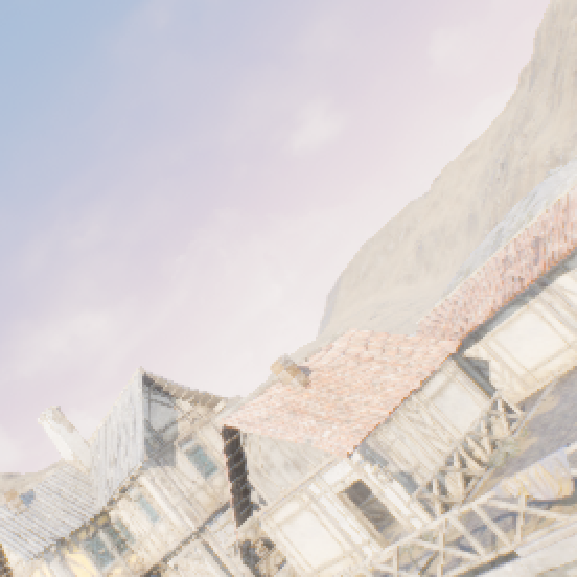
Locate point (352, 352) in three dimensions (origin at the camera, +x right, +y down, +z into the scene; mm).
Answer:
(1943, 2273, 23894)

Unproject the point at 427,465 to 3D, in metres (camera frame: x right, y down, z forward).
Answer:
(3.60, 4.93, 19.29)

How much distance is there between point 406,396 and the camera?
2049 centimetres

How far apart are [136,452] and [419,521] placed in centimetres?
1039

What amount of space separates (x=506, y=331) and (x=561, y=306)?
6.74 ft

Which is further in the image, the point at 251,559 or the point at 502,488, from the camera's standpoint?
the point at 251,559

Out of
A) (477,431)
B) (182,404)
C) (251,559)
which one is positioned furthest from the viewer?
(182,404)

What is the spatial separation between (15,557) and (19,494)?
101 inches

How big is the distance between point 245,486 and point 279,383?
3.47 meters

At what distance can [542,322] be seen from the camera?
24677 millimetres

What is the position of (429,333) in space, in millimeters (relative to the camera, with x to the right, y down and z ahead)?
(5346, 1905, 28527)

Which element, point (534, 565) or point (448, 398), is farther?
point (448, 398)

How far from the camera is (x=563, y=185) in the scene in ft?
126

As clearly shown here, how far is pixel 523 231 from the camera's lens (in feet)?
88.6

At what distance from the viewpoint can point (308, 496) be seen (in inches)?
801

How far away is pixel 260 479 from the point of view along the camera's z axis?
69.3ft

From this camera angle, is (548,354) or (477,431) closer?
(477,431)

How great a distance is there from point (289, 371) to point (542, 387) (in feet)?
31.0

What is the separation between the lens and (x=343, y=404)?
800 inches

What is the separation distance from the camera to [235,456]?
20.8 m

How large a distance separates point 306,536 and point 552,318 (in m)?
11.1

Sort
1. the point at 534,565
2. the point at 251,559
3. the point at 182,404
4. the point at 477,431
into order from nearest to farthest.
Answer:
the point at 534,565 < the point at 477,431 < the point at 251,559 < the point at 182,404

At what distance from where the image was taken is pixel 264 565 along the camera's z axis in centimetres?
2427
